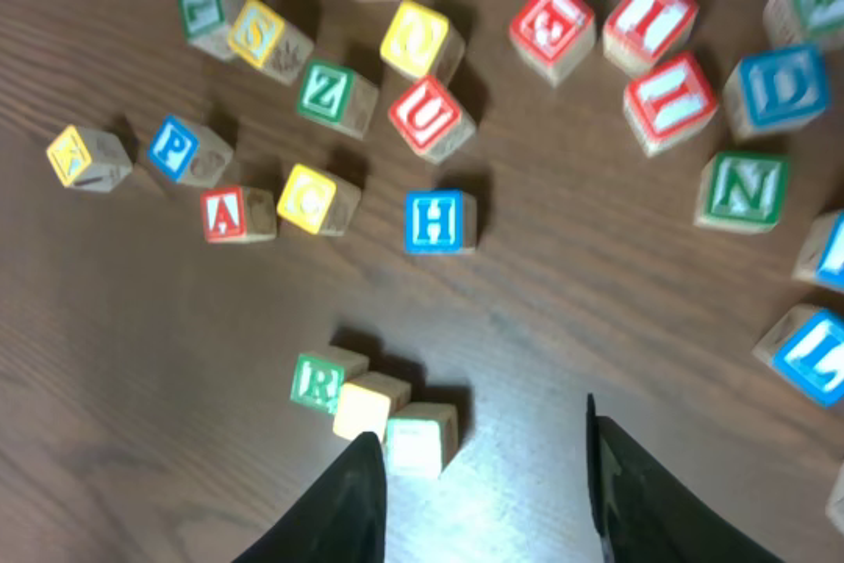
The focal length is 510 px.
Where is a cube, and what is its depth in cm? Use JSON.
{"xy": [88, 157], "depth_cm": 32.3}
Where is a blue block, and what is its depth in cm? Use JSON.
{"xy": [827, 357], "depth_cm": 21.3}
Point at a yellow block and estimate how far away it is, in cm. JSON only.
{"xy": [418, 30], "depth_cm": 25.8}
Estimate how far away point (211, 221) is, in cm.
29.9
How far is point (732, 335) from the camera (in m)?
0.250
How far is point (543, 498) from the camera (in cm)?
28.1
